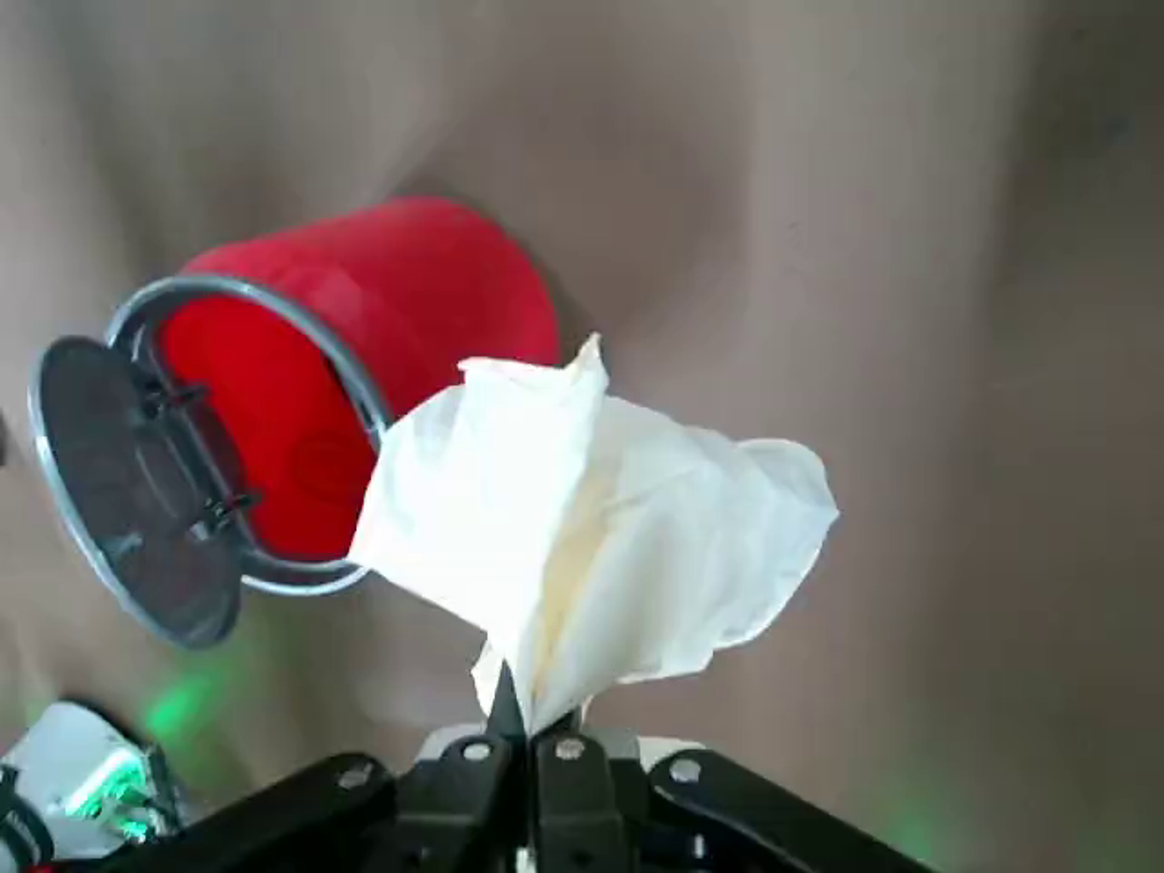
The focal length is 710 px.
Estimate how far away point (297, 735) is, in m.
0.772
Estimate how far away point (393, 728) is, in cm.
71.7
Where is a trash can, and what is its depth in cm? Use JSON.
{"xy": [208, 437], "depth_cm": 35.6}
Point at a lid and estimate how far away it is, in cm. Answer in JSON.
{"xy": [142, 510], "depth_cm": 30.1}
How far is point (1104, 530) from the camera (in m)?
0.431
